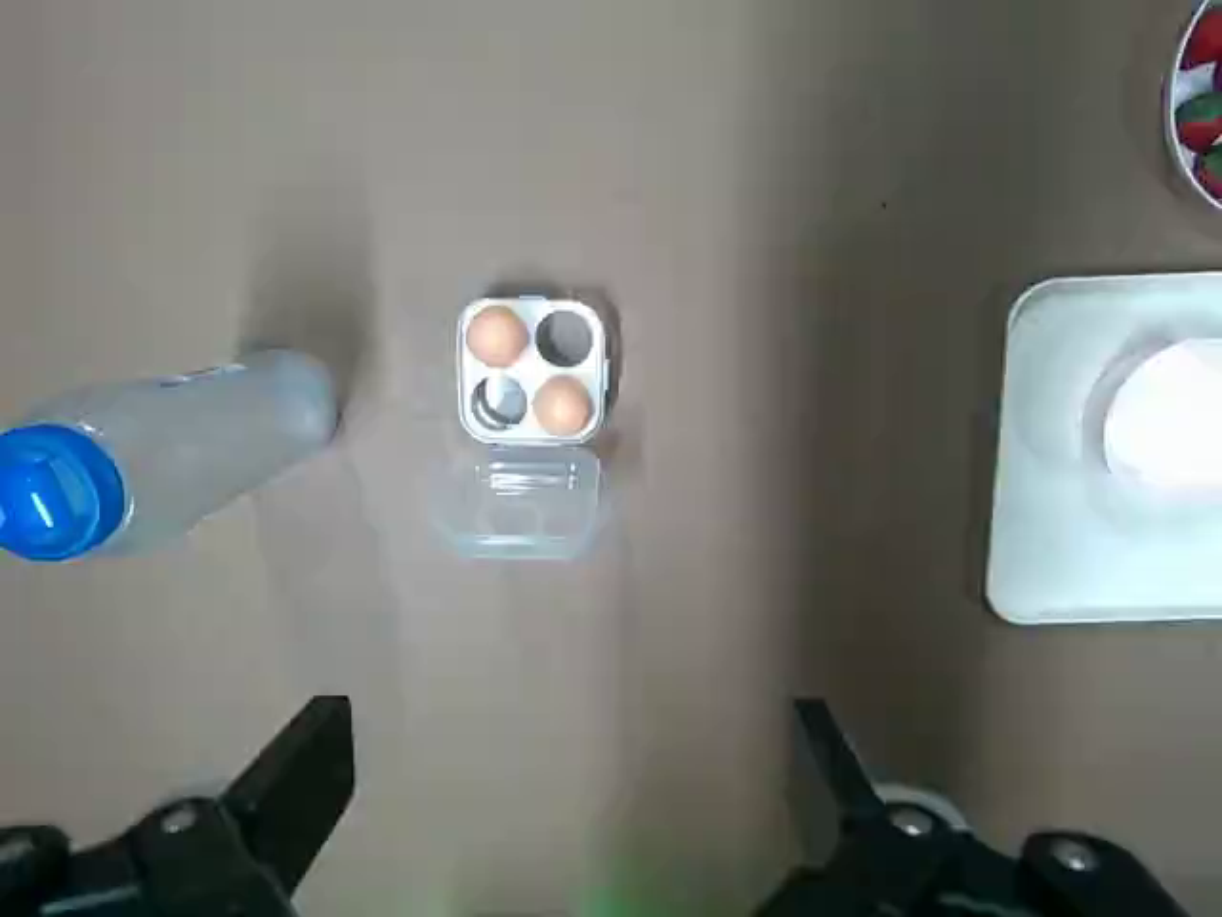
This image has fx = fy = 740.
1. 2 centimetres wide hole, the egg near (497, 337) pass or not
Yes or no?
no
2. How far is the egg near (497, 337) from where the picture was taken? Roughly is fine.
50 centimetres
